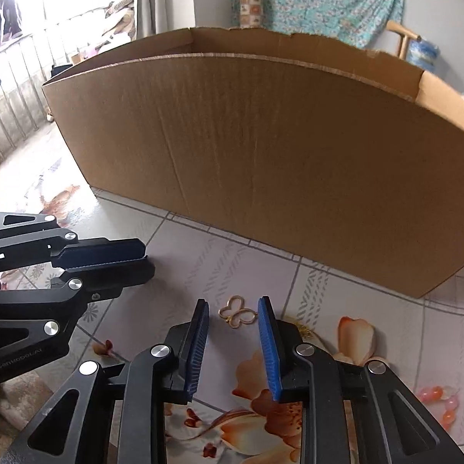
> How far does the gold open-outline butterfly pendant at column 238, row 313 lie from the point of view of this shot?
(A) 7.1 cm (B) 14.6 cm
(B)
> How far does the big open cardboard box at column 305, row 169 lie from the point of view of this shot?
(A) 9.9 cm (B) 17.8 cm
(A)
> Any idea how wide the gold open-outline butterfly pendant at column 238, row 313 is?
2.0 cm.
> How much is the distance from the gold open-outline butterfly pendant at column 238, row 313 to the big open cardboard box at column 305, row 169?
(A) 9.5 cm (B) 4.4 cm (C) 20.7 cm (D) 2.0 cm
(A)
